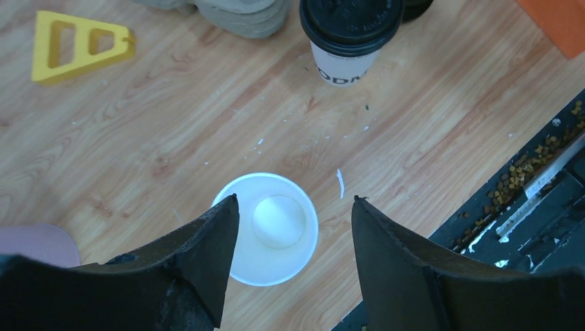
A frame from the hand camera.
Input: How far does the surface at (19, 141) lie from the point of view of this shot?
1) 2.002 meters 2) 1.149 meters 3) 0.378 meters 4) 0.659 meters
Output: 3) 0.378 meters
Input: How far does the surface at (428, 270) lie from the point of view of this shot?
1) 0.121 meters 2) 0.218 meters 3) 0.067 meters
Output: 3) 0.067 meters
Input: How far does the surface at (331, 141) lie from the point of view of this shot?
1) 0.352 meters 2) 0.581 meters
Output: 1) 0.352 meters
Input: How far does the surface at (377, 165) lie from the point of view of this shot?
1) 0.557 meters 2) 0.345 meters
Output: 2) 0.345 meters
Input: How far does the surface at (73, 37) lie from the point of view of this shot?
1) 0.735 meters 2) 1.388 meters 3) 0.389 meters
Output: 3) 0.389 meters
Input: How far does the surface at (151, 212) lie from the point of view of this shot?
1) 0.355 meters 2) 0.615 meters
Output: 1) 0.355 meters
